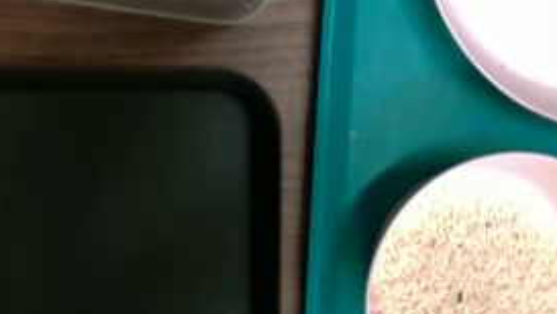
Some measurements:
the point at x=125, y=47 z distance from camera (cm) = 28.8
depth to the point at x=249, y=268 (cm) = 30.2
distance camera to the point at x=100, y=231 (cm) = 29.5
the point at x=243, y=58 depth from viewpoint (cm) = 29.3
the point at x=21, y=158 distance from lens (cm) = 28.9
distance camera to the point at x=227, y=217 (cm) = 29.9
